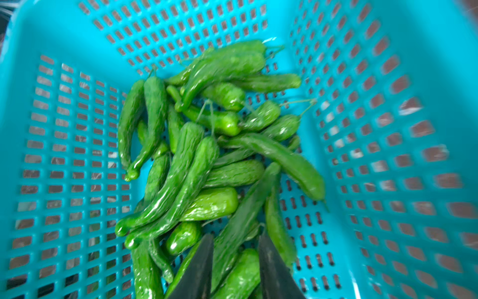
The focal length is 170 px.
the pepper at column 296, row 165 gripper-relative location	Right 2.0 inches, up 0.5 inches, forward 2.3 inches
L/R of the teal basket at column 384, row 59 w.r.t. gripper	Right
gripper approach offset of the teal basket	1.4 inches
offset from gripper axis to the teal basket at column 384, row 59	Right 3.1 inches, up 3.4 inches
